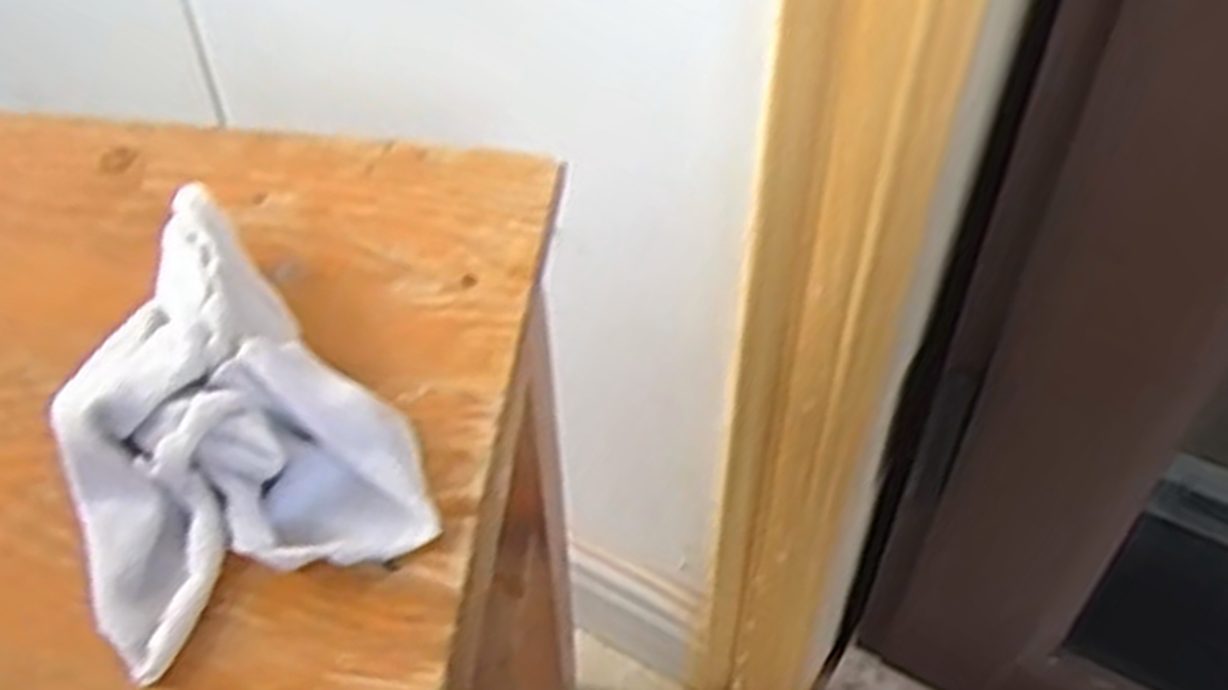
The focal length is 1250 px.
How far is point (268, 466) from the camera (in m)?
0.338
